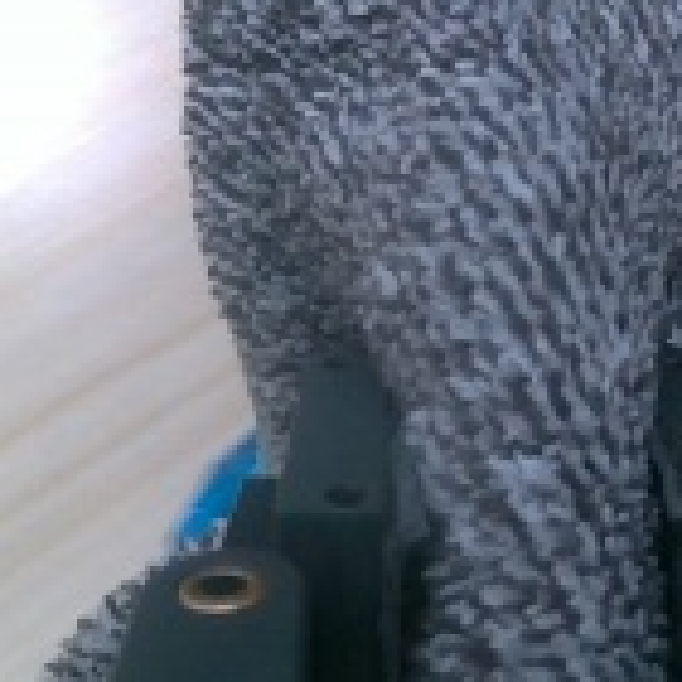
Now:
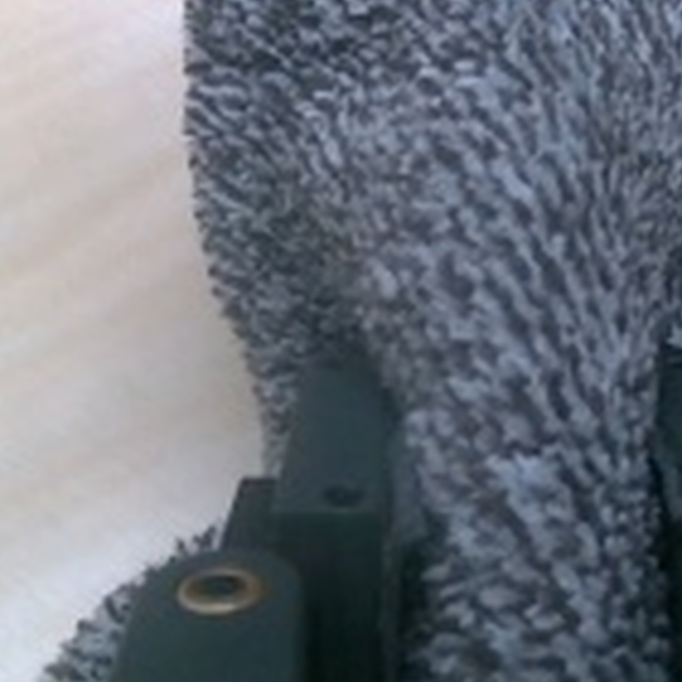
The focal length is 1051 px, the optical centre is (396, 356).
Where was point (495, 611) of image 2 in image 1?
moved
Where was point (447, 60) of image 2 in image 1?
moved
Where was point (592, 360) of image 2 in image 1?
moved
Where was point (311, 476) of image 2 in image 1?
on the gripper
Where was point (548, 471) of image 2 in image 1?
moved
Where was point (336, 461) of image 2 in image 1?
on the gripper
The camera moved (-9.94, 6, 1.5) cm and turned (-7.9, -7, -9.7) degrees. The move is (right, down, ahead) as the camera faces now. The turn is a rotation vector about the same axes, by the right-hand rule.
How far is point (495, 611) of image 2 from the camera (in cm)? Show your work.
Same point in image 1: it moved, so can't triangulate
Estimated depth ~ 7.7 cm
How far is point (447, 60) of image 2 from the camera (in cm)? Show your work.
Same point in image 1: it moved, so can't triangulate
Estimated depth ~ 9.4 cm
